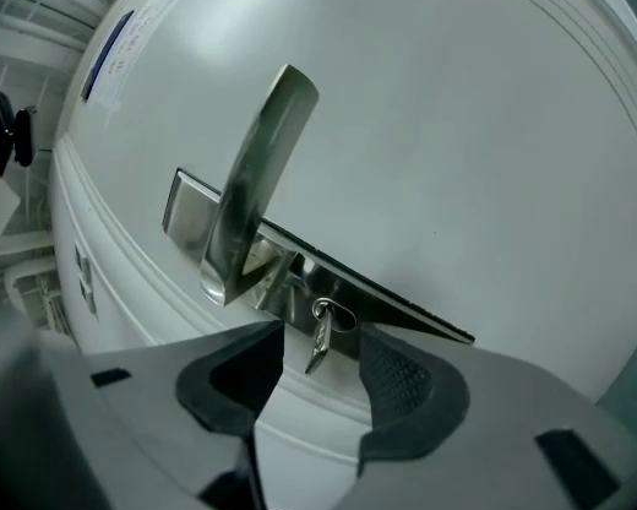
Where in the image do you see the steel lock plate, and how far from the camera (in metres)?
[404, 315], 0.131 metres

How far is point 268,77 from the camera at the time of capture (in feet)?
0.381

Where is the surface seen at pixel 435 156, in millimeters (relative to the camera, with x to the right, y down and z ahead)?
(83, -69, 106)

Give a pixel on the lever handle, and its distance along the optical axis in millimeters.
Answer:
(254, 180), 76 millimeters

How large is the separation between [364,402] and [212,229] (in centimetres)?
22.5

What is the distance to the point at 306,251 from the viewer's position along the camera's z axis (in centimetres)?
13.9

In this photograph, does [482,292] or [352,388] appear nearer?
[482,292]

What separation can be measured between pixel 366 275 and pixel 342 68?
0.167 meters

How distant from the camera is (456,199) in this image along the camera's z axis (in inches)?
4.30

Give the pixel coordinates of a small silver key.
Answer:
(322, 341)

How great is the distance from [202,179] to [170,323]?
18.2 cm

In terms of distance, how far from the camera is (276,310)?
156 millimetres

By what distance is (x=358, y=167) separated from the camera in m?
0.120

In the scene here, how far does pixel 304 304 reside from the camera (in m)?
0.147

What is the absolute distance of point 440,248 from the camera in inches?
4.72

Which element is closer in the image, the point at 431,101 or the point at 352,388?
the point at 431,101

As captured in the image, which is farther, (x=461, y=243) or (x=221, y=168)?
(x=221, y=168)

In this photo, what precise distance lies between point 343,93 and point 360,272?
0.138 m

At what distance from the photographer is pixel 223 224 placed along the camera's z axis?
0.080m

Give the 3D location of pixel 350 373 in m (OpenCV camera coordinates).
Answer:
(0.031, 0.118, 0.168)
